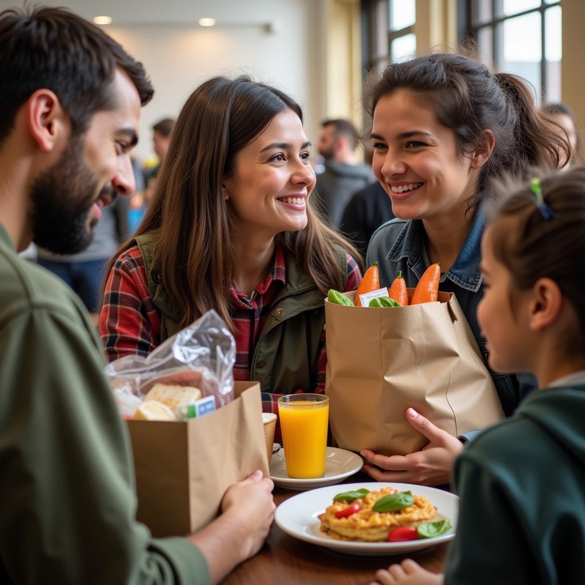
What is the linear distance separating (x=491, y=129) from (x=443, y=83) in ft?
0.53

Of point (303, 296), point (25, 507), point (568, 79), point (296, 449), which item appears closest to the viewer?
point (25, 507)

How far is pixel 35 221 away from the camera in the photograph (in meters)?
1.03

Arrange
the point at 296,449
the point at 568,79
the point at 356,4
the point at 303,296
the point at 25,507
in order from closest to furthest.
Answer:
1. the point at 25,507
2. the point at 296,449
3. the point at 303,296
4. the point at 568,79
5. the point at 356,4

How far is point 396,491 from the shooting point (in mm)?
1209

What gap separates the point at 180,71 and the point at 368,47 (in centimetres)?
263

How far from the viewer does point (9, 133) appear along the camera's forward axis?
0.98 m

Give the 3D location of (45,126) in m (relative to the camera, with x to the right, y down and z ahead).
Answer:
(-0.33, -0.22, 0.99)

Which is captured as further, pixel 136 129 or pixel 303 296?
pixel 303 296

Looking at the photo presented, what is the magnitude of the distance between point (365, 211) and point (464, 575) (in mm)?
2680

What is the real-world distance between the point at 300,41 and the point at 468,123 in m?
8.27

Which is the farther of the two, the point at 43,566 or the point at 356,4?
the point at 356,4

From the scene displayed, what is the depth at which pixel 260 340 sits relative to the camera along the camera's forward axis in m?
1.74

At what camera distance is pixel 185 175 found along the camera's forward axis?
185cm

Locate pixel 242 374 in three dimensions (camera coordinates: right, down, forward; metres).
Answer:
(-0.12, 0.19, 1.75)

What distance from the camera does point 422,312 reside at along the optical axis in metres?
1.31

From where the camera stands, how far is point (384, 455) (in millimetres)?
1362

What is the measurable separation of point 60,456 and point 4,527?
93 mm

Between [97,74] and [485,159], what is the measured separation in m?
1.04

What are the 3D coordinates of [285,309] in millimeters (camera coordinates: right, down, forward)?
(-15, 40, 1748)

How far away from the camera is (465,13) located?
19.6 feet

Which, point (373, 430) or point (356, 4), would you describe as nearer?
point (373, 430)

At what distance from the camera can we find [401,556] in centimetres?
107
